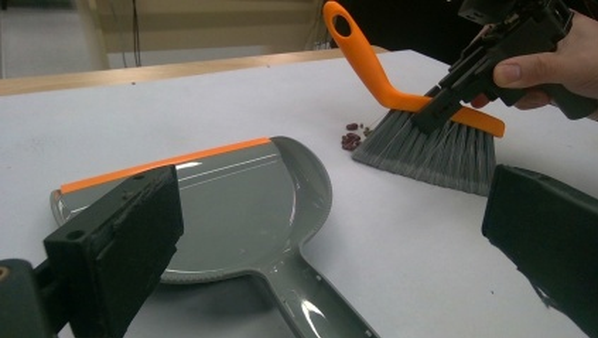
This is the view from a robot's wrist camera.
The grey bristles at column 438, row 149 or the point at column 160, row 258, farther from camera?
the grey bristles at column 438, row 149

What is the direct line distance between the point at column 68, row 99 and the grey bristles at column 438, row 149, in inches?
15.1 inches

Is the point at column 77, row 201 less than 4 inches out from the lens?
no

how far the point at column 511, row 149 from the point at column 77, row 201
Report lengths in inches.
17.8 inches

